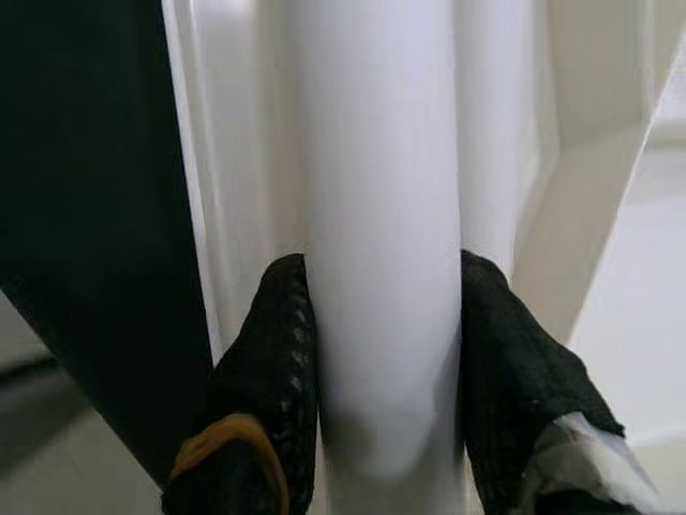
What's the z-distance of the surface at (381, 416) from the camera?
around 70mm
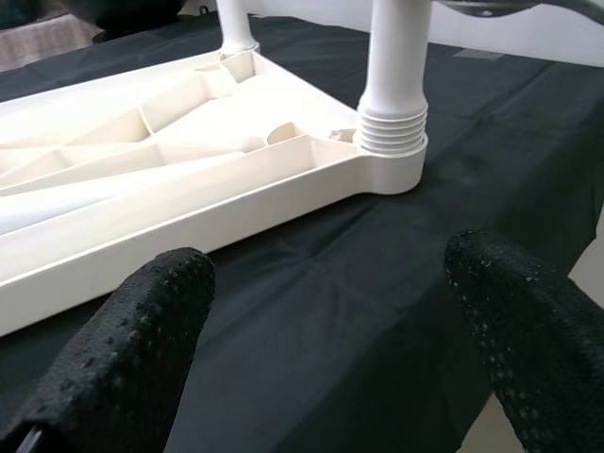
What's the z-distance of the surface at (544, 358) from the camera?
around 66mm
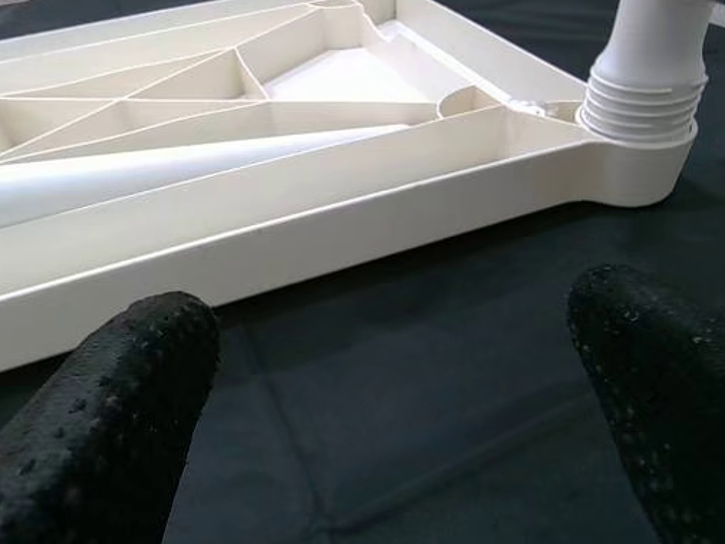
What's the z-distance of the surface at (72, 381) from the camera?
around 67mm
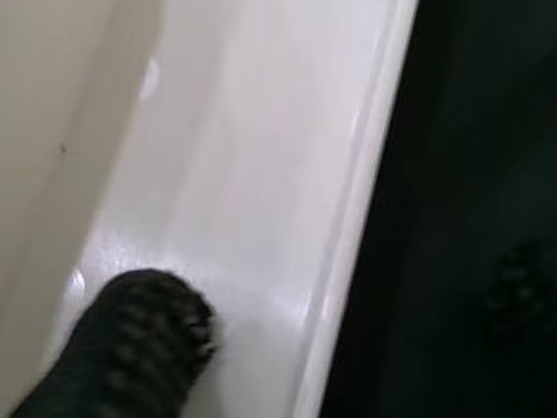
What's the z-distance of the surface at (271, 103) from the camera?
around 120mm
